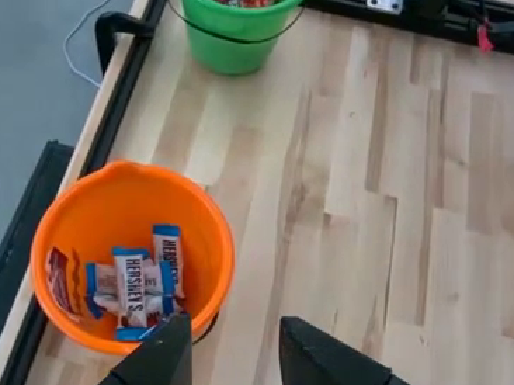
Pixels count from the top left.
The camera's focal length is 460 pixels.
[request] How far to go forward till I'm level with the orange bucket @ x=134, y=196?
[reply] 33.6 centimetres
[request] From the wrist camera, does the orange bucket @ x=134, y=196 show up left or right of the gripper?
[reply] left
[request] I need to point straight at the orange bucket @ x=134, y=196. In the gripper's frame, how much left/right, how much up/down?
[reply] left: 7.1 centimetres; down: 4.0 centimetres
